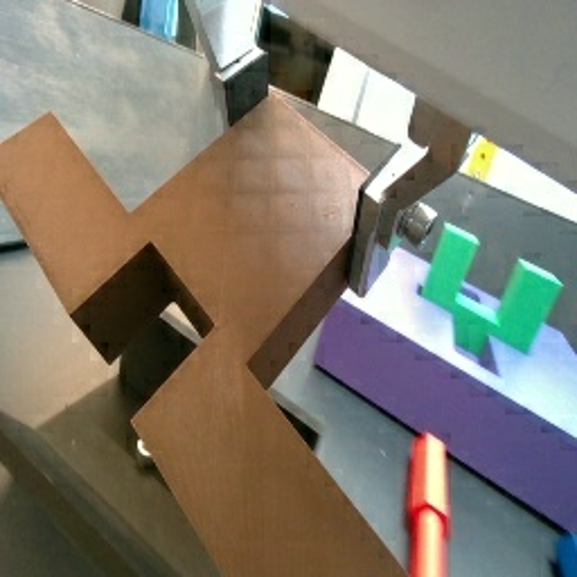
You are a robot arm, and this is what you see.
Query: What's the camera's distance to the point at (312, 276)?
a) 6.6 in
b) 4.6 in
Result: b
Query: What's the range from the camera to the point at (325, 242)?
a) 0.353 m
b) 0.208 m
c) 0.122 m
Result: c
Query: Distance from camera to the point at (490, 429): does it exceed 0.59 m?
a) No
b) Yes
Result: a
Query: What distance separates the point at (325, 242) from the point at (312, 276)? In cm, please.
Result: 1.2 cm
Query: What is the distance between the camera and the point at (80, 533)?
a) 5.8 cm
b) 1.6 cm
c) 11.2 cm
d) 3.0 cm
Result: c
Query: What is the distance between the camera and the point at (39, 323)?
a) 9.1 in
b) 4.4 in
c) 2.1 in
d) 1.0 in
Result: a
